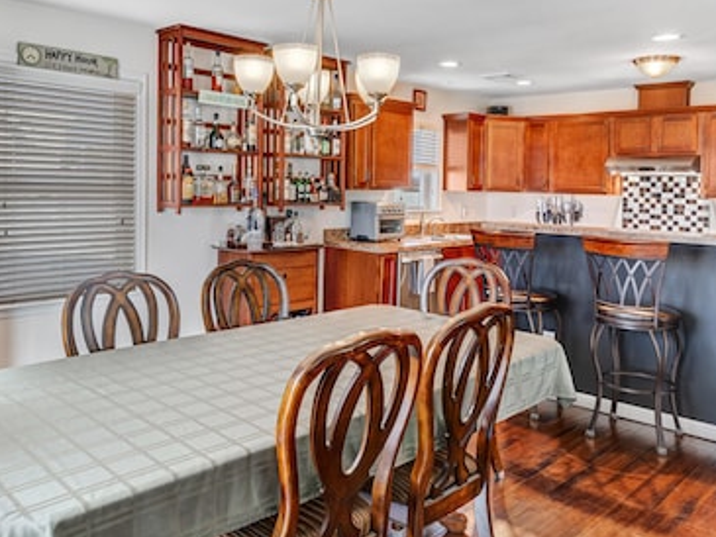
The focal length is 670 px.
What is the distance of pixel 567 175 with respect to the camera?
683 centimetres

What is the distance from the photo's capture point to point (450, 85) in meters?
6.69

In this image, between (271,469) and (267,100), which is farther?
(267,100)

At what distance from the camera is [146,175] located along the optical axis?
4411 millimetres

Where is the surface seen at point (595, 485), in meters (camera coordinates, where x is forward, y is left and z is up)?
(3.39, -1.15, -1.04)

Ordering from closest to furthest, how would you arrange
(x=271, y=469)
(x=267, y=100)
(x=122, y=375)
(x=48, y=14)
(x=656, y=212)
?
1. (x=271, y=469)
2. (x=122, y=375)
3. (x=48, y=14)
4. (x=267, y=100)
5. (x=656, y=212)

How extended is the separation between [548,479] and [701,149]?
3.91 metres

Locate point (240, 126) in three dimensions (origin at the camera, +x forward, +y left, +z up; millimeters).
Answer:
(4815, 867, 1051)

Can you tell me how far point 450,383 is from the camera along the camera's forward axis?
204 cm

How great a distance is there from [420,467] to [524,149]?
565cm

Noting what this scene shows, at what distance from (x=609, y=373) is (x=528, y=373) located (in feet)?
5.76

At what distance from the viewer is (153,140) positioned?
4411 mm

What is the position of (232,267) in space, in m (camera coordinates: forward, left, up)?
(3.23, 0.61, 0.01)

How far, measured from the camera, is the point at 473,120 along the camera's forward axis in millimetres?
6946

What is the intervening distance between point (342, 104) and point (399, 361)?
1486 millimetres

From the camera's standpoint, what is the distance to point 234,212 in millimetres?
4947

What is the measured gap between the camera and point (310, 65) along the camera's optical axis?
7.98 ft

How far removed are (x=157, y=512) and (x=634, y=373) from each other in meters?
3.22

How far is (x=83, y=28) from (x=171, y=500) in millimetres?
3464

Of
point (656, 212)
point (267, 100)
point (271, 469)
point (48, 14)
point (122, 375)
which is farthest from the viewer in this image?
point (656, 212)

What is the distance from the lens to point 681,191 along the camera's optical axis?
21.3 feet

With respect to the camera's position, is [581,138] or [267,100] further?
[581,138]

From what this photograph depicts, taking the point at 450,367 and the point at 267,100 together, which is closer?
the point at 450,367
